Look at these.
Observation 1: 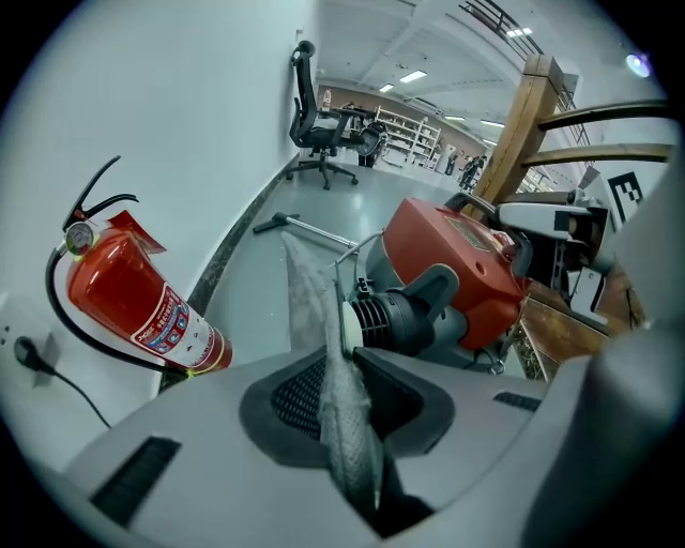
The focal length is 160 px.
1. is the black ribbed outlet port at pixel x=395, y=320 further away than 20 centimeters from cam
No.
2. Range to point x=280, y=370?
6.6 centimeters.
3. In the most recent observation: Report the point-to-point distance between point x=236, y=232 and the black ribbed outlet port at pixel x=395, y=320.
75.3 centimeters.
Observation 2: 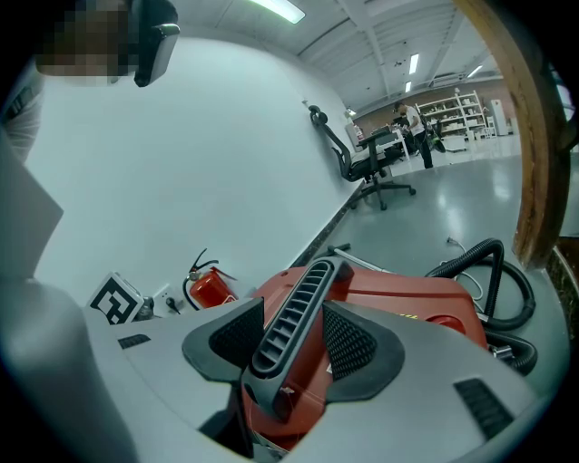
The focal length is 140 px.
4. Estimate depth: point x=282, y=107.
93.4 centimeters.
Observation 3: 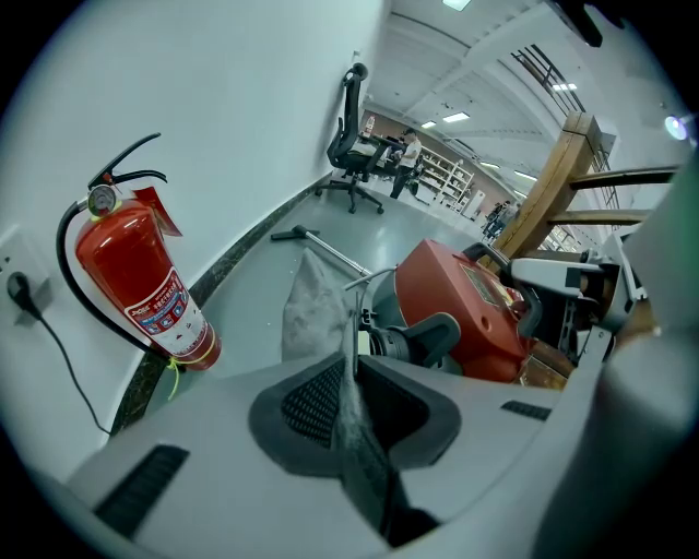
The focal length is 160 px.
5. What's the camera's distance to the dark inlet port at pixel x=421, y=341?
12.6 centimeters.
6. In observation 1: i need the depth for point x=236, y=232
62.9 centimeters.
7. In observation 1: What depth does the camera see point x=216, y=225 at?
49.1 centimeters.
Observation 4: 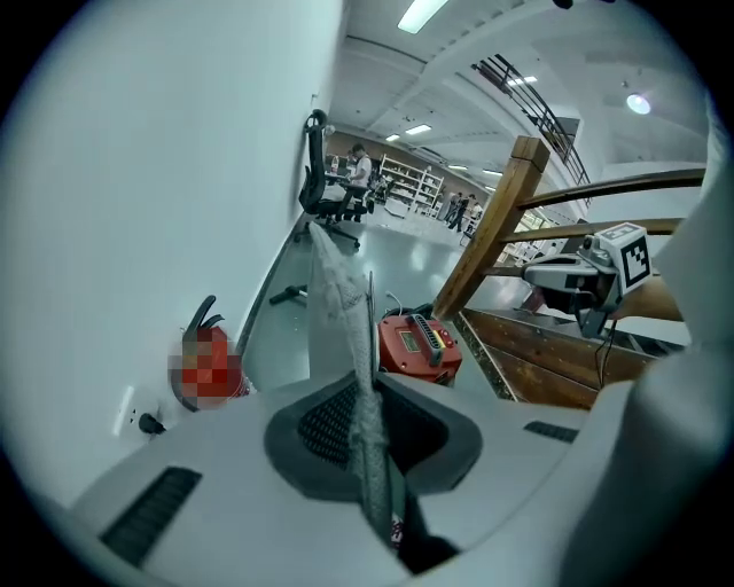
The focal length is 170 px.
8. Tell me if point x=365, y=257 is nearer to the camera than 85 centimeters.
No.
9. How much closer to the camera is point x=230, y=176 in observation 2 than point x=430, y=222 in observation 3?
155.8 centimeters.
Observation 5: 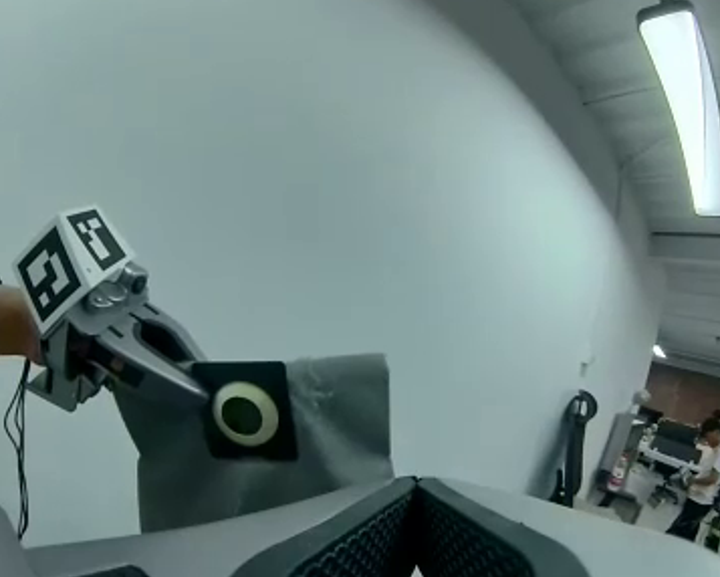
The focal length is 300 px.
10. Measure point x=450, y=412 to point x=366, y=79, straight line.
99.8 centimeters.
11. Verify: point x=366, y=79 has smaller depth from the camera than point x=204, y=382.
No.
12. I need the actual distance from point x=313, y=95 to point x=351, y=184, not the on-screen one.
22.3 centimeters.
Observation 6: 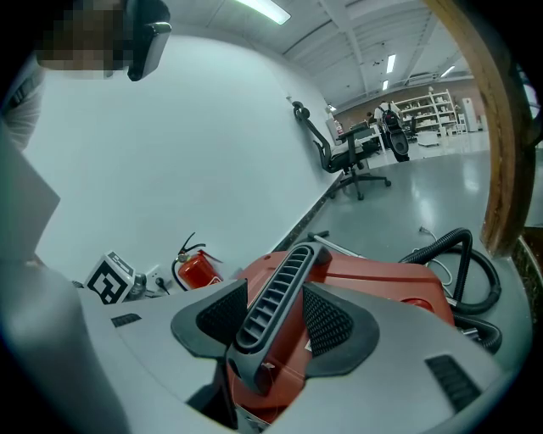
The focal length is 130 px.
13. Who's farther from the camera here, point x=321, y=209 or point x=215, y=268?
Point x=321, y=209.
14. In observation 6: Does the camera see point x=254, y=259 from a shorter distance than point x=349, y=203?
Yes.
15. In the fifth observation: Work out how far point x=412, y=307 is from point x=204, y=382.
64.3 centimeters.
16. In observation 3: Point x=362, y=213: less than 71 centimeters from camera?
No.
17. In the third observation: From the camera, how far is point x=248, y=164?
44.7 centimeters.
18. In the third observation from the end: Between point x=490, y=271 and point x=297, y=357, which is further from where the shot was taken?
Point x=490, y=271.
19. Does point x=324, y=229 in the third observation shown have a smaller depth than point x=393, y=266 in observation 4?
Yes.
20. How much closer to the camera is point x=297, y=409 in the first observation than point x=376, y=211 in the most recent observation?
77.3 centimeters.
